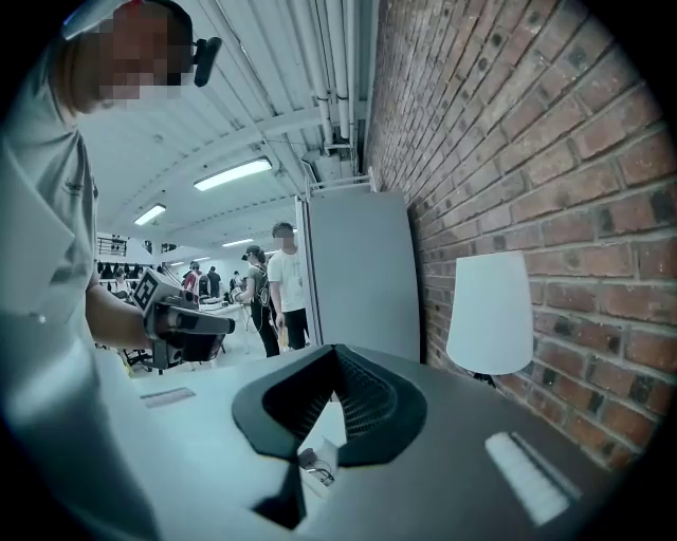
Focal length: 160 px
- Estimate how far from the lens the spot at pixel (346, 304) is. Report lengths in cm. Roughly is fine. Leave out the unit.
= 74
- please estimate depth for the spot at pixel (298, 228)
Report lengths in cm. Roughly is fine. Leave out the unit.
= 76
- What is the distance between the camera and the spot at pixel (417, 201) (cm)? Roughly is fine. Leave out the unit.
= 73
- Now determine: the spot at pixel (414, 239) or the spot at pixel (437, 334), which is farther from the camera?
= spot at pixel (414, 239)
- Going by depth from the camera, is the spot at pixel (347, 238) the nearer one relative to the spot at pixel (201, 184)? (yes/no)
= Yes
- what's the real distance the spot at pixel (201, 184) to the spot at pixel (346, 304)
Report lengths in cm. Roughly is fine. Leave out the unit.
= 251
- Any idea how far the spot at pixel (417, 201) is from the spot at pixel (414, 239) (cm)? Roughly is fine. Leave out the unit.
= 22
